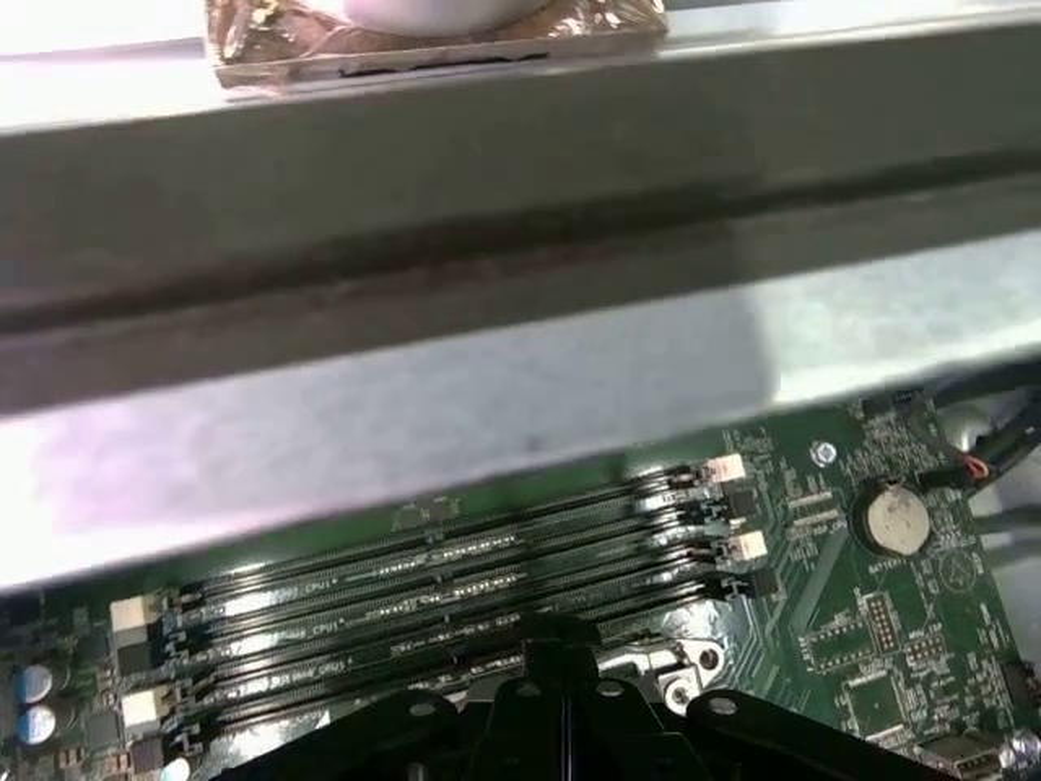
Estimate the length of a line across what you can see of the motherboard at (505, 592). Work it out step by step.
True size ≈ 26.9 cm
Edges: (41, 593), (995, 591)
Size in the image = √((995 − 41)² + (593 − 591)²) = 954 px
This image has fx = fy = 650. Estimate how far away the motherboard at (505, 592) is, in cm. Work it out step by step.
Distance from the camera = focal length × true size / size in the image = 650 × 26.9 / 954 = 18.3 cm
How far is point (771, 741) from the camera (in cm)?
9.7
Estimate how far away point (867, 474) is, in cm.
19.8
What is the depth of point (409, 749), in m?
0.097
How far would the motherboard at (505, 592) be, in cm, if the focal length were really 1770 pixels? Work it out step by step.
Distance from the camera = focal length × true size / size in the image = 1770 × 26.9 / 954 = 49.9 cm
